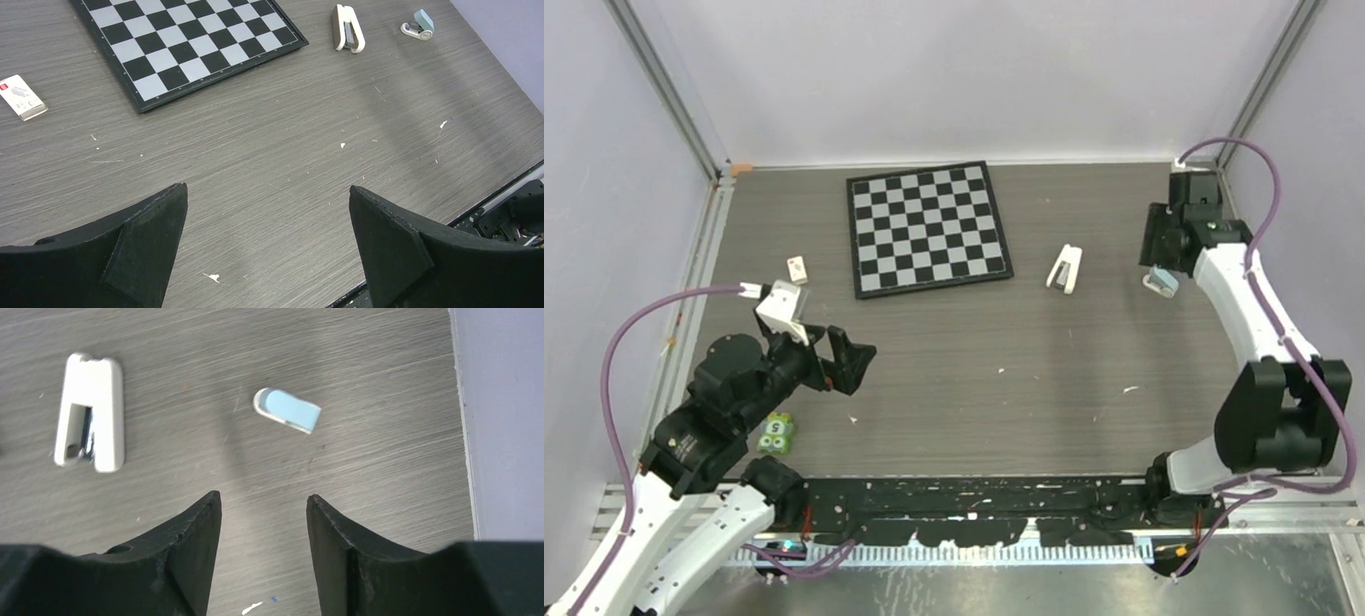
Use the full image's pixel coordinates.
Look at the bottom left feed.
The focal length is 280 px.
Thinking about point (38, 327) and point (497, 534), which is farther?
point (497, 534)

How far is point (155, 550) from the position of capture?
0.07 metres

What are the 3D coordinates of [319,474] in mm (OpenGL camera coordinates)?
(56, -10, -304)

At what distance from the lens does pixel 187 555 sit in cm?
8.5

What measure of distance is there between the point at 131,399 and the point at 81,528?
14.6 cm

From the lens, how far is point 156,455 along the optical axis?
11.24 inches

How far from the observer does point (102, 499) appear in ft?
0.94

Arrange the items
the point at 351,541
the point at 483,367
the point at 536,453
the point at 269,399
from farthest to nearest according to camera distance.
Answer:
the point at 483,367, the point at 536,453, the point at 269,399, the point at 351,541

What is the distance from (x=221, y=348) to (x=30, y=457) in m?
0.22

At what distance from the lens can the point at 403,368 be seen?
0.29 m

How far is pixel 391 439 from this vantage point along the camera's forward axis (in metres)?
0.30

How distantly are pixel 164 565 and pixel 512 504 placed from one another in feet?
1.21

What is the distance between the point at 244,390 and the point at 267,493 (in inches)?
4.39

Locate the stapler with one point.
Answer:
(90, 411)

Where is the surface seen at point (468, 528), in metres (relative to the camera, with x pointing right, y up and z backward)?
(0.243, -0.076, -0.333)

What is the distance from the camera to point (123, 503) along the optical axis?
0.29 meters

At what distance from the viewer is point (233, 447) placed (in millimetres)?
291

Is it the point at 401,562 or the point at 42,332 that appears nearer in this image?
the point at 401,562
